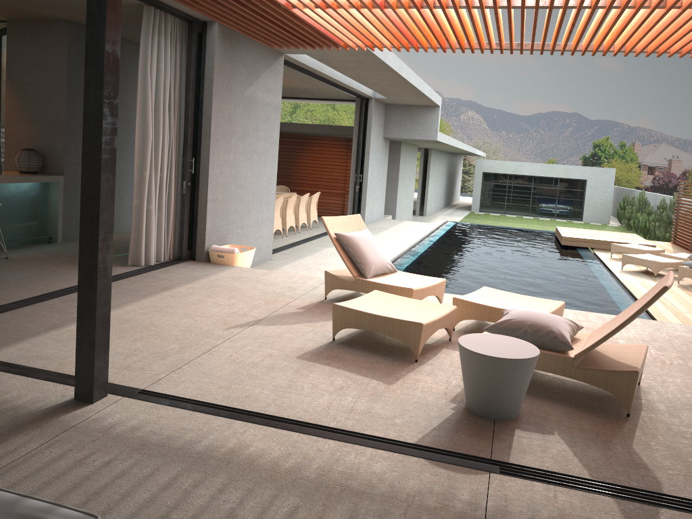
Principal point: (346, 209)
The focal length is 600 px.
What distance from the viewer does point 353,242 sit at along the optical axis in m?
5.95

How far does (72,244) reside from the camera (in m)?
7.94

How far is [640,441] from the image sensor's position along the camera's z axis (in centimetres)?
329

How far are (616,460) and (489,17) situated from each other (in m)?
4.22

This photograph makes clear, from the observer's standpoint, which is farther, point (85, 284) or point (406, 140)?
point (406, 140)

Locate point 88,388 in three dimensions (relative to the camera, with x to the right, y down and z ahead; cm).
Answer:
(-139, 97, 323)

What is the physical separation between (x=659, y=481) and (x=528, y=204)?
29142 millimetres

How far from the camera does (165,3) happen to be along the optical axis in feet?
21.4

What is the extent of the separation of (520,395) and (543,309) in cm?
178

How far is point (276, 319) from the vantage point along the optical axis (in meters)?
5.16

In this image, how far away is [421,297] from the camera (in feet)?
18.3

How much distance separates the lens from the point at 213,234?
7.66 meters

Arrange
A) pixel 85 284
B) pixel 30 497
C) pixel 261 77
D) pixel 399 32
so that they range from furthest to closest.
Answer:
pixel 261 77
pixel 399 32
pixel 85 284
pixel 30 497

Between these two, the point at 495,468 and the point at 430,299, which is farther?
the point at 430,299

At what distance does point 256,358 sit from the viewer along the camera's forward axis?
4.17 metres

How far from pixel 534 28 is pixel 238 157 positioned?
4.22m

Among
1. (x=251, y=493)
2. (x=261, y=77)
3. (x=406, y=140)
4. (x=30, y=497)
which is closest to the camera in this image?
(x=30, y=497)

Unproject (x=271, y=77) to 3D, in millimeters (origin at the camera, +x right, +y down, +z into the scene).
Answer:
(-1119, -1978, 8950)

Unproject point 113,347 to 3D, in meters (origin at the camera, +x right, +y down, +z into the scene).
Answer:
(-1.64, 0.97, 4.20)

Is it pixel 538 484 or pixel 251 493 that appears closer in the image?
pixel 251 493

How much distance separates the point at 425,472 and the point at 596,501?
748 millimetres

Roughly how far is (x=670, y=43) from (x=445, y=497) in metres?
5.30

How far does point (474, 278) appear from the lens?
9.34m
